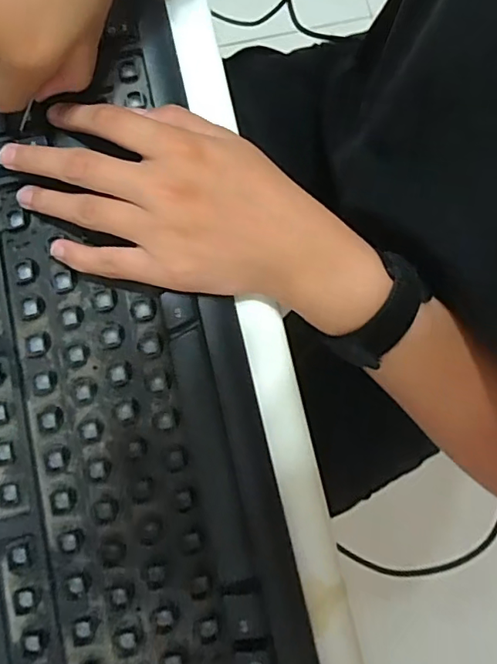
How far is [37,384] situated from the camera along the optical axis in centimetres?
28.4

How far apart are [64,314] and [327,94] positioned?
14.74 inches

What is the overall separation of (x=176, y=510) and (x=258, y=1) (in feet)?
1.641

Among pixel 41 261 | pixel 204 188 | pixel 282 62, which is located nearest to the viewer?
pixel 204 188

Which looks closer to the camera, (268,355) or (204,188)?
(204,188)

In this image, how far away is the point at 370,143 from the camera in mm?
322

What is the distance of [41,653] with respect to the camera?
0.964 ft

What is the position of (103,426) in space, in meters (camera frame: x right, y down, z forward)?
(-0.075, 0.041, 0.290)

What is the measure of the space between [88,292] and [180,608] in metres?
0.156

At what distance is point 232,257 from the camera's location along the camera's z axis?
259 millimetres

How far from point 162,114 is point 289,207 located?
0.082m

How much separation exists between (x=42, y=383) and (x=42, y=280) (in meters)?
0.052

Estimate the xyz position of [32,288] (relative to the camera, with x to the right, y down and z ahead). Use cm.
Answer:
(-11.5, -2.7, 27.8)

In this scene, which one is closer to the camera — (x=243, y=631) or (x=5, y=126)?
(x=5, y=126)

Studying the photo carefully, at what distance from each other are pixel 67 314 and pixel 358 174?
0.203 meters

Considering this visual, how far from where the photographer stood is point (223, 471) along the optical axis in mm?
298

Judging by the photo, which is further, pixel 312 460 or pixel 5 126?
pixel 312 460

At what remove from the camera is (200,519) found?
0.973ft

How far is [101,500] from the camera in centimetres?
29.2

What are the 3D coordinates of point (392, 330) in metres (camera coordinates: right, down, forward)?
(0.075, -0.008, 0.295)

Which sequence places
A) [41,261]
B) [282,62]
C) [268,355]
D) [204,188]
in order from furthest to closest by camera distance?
[282,62] → [268,355] → [41,261] → [204,188]

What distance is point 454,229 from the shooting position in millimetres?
271

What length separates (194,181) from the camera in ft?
0.805
